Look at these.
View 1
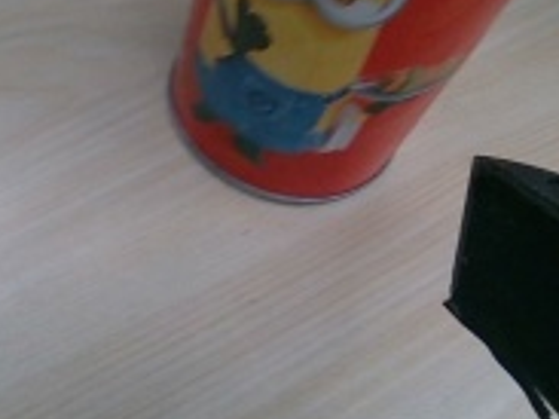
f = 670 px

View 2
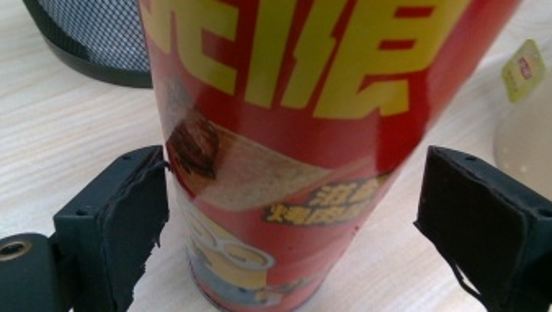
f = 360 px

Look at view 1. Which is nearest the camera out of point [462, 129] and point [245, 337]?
Point [245, 337], I think.

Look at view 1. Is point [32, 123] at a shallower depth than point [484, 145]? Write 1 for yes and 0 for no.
1

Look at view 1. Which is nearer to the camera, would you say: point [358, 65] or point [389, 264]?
It's point [358, 65].

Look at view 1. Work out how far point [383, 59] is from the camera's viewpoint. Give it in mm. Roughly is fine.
Roughly 144 mm from the viewpoint.

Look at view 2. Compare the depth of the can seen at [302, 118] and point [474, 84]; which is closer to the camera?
That would be the can seen at [302, 118].

